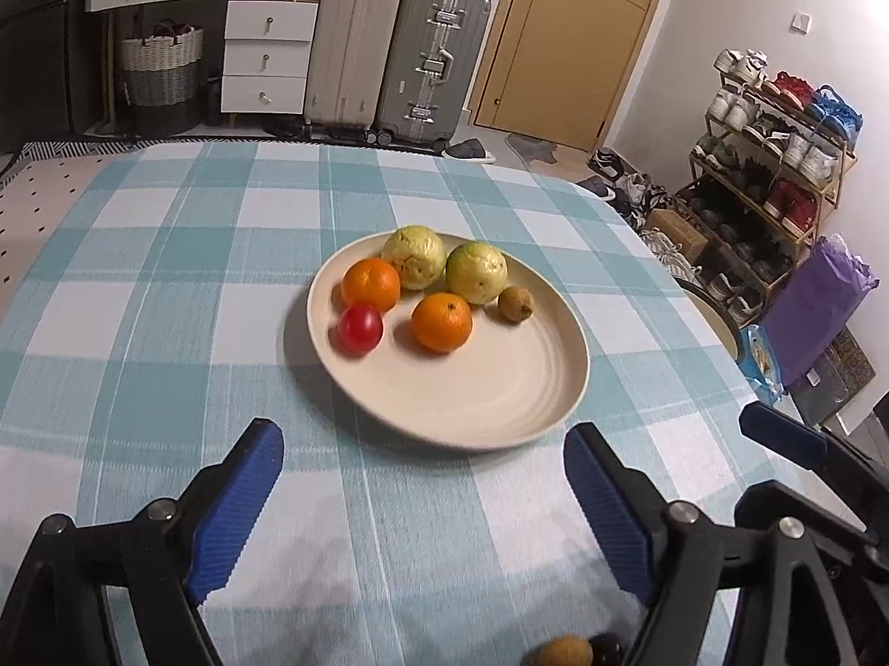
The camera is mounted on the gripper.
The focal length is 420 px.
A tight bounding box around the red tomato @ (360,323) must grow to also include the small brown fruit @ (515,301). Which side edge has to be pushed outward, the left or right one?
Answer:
Right.
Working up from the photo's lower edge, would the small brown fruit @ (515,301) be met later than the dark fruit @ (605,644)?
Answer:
Yes.
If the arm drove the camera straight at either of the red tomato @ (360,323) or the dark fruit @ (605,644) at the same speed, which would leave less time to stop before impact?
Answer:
The dark fruit.
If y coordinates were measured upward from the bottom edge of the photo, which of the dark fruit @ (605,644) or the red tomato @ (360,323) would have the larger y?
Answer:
The red tomato.
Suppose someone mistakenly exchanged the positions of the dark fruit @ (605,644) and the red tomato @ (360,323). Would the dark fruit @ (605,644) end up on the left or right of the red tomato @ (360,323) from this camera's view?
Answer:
Left.
